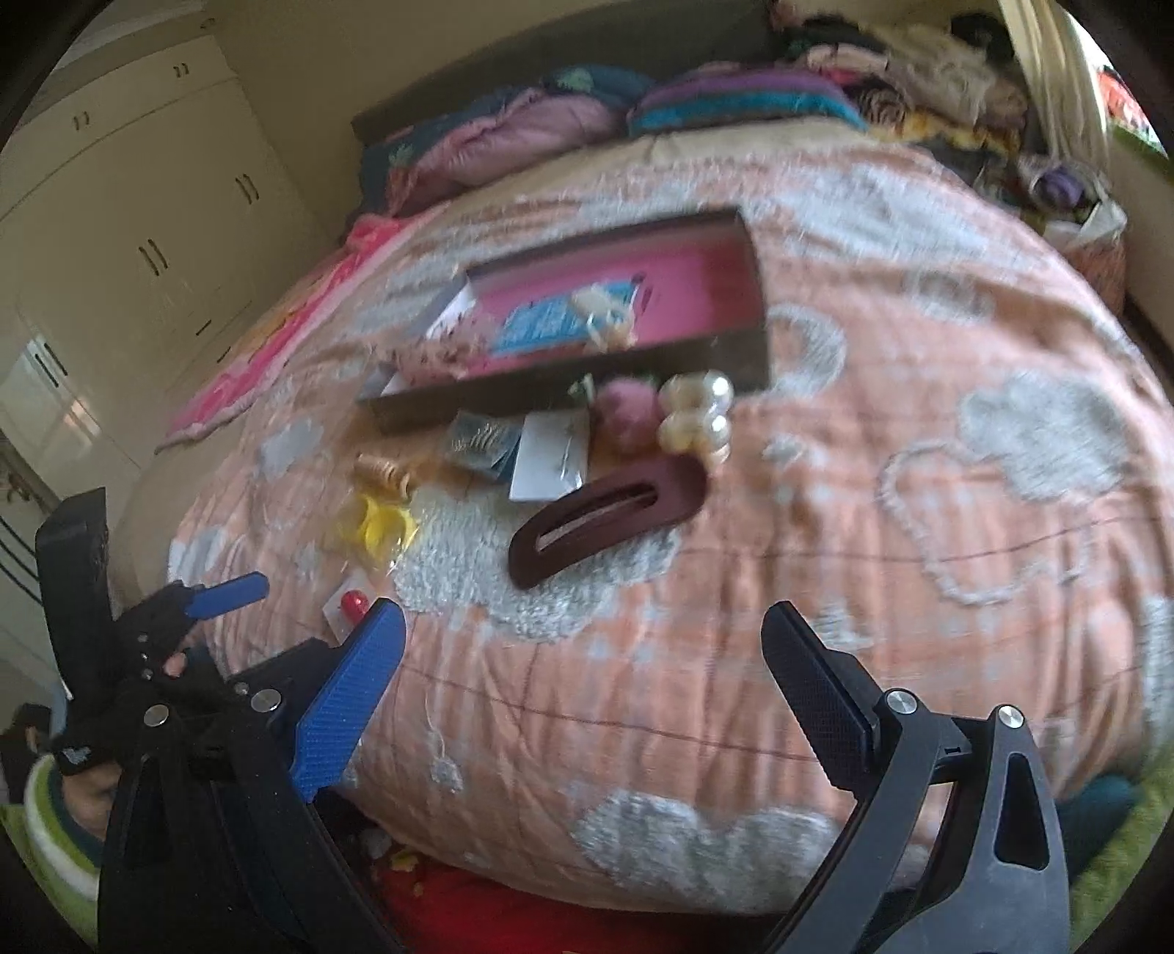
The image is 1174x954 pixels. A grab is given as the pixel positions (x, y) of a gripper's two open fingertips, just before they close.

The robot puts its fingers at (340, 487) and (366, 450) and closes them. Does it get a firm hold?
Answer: No

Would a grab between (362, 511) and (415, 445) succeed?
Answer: Yes

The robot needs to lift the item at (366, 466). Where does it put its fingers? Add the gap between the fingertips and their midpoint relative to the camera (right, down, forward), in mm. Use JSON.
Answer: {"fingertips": [[366, 498], [400, 454]], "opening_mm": 40, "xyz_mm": [-140, -4, 293]}

